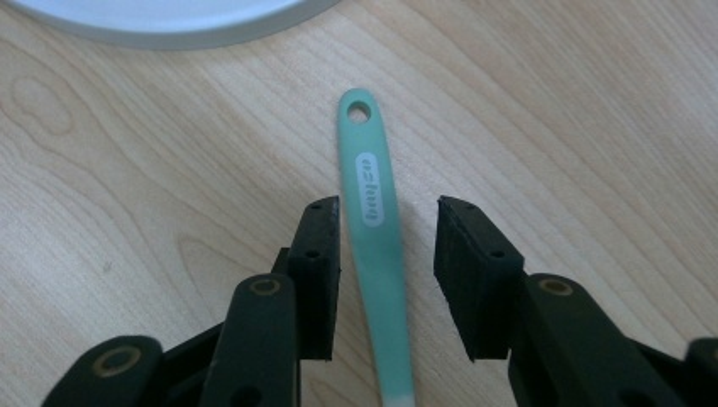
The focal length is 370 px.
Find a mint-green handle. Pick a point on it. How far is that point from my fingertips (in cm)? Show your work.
Where the fingertips would meet: at (387, 224), depth ≈ 11.2 cm
Mint-green handle: at (368, 178), depth ≈ 12.3 cm
Ahead = object depth - fingertip depth = 12.3 - 11.2 = 1.1 cm
Right of the fingertips ≈ -0.6 cm
Down from the fingertips ≈ -1.5 cm
Total distance = √(ahead² + right² + down²) = √(1.1² + (-0.6)² + (-1.5)²) = 2.0 cm
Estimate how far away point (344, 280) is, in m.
0.129
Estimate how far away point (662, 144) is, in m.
0.135
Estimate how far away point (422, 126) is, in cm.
13.1
